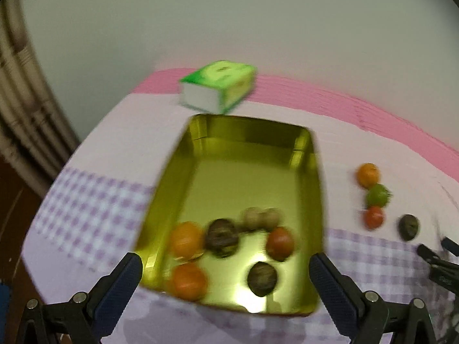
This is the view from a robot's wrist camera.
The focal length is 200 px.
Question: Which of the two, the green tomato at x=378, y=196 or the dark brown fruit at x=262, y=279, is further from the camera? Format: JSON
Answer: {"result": "green tomato"}

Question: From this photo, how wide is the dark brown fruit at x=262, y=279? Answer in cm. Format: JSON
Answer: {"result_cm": 3.1}

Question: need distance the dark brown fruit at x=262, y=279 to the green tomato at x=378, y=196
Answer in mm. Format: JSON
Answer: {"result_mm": 198}

